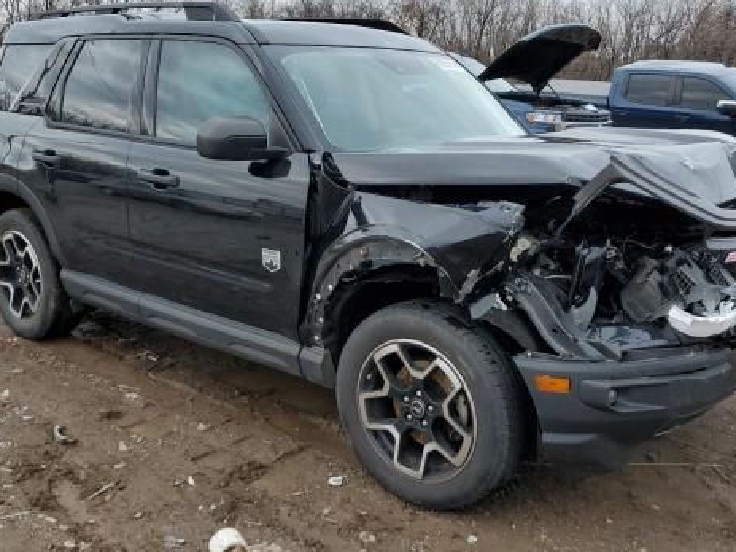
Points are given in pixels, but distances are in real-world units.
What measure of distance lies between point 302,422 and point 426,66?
6.63ft

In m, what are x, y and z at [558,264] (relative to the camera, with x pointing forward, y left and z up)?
(2.88, -0.70, 0.04)

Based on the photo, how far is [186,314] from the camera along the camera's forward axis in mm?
3996

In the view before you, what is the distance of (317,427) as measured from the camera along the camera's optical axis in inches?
156

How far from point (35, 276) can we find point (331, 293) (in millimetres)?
2643

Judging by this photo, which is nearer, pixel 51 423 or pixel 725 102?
pixel 51 423

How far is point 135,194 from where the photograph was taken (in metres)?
4.06

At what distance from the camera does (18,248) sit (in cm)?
511

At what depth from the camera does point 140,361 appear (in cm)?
486

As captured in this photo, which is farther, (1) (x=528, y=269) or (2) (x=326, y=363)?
(2) (x=326, y=363)

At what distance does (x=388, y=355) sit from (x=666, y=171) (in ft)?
4.18

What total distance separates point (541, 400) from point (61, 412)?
8.61 feet

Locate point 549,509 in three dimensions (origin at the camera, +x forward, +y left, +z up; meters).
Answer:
(3.23, -0.75, -0.96)

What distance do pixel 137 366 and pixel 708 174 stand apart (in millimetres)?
3364

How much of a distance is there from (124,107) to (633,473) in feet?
10.3

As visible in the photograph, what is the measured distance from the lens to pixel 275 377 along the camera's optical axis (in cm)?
458

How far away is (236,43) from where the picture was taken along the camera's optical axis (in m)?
3.71

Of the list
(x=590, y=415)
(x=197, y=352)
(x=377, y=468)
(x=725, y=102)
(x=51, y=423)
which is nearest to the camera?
(x=590, y=415)

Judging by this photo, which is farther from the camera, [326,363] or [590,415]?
[326,363]

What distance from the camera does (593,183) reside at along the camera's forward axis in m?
2.69

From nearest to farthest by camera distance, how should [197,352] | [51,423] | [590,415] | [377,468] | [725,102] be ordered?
[590,415]
[377,468]
[51,423]
[197,352]
[725,102]

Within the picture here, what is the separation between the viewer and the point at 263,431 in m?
3.91

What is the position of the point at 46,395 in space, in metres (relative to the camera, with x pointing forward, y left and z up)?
(4.36, 1.77, -0.66)
